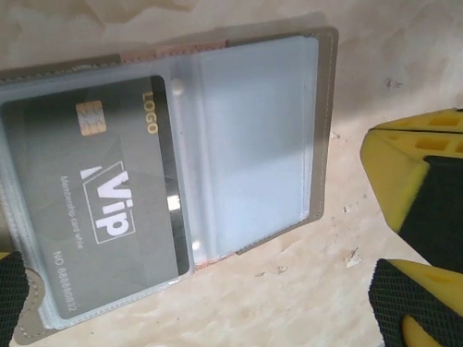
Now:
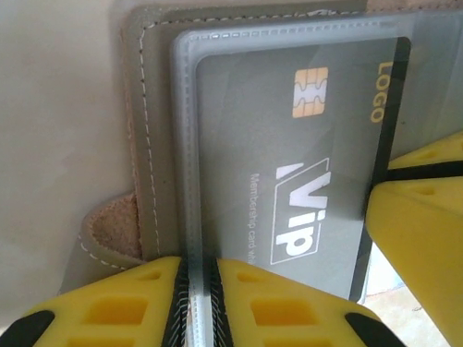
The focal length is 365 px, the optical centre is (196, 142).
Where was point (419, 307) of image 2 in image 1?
[263, 273]
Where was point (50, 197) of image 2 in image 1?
out of view
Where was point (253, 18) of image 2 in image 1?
[31, 77]
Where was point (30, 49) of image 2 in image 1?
out of view
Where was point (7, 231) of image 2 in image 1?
out of view
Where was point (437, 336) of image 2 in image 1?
[287, 296]
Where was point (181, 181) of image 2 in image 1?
out of view
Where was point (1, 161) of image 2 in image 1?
out of view
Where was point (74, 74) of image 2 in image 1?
out of view
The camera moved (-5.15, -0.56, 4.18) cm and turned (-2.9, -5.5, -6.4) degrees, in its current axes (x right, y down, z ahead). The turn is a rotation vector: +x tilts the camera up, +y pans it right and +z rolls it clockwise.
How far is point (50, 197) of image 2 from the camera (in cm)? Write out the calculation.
Same point in image 1: out of view, so can't triangulate
Estimated depth ≈ 7.9 cm
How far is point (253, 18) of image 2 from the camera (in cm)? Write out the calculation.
Same point in image 1: (31, 77)
Lens distortion: small
With the camera's turn undone = (31, 77) rotated by (2.9, 5.5, 6.4) degrees = (79, 45)
Disparity in x = 79 - 253 = -174 px
Pixels from centre = 79 - 196 = -117 px
Depth = (focal length * move right - pixels from centre * move ahead) / disparity = (365 * (-5.15) - (-117) * 4.18) / (-174) = (-1879.75 - (-489.06)) / (-174) = -1390.69 / (-174) = 8.0 cm
